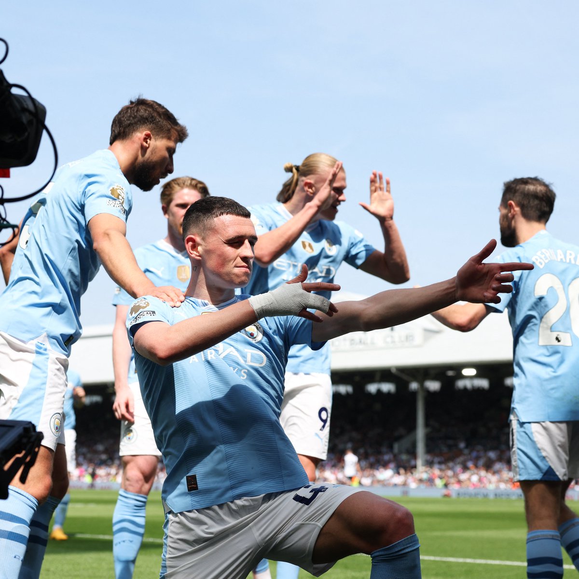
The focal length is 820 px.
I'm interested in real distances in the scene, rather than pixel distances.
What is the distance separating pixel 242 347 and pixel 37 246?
46.6 inches

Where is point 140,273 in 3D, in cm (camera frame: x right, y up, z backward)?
(-61, 7, -333)

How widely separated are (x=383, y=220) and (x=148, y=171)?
189 cm

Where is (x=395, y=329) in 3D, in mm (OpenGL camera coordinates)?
(4896, -1854, -37562)

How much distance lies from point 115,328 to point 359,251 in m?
1.82

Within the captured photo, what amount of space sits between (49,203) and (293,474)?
1749 millimetres

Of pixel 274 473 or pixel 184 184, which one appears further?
pixel 184 184

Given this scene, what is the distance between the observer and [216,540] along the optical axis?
2.96 meters

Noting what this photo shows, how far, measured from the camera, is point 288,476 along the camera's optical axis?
3064 mm

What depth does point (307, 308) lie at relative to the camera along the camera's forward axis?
116 inches

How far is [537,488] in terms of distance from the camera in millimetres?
4547

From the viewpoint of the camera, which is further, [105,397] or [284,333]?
[105,397]

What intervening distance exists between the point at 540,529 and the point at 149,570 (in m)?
3.61

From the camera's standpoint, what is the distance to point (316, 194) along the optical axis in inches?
197

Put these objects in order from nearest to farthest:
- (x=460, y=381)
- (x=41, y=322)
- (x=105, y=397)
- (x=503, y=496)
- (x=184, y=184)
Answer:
(x=41, y=322) → (x=184, y=184) → (x=503, y=496) → (x=460, y=381) → (x=105, y=397)

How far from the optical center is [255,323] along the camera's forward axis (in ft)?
10.8

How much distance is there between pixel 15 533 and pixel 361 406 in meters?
44.8

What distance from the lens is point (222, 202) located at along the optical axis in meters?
3.39

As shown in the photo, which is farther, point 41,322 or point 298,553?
point 41,322

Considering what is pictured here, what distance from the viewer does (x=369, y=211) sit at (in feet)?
17.9

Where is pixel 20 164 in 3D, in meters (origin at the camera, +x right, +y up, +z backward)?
(-0.89, 0.41, -2.71)

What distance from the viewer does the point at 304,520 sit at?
2924 millimetres

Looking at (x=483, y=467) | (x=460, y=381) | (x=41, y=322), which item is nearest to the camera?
(x=41, y=322)
